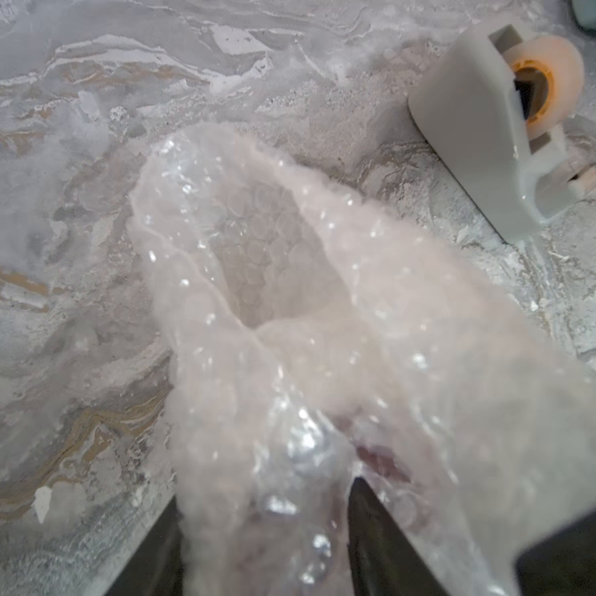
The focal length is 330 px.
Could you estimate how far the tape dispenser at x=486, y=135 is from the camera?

The tape dispenser at x=486, y=135 sits about 19.2 cm away.

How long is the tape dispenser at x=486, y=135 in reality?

Somewhere around 10.7 cm.

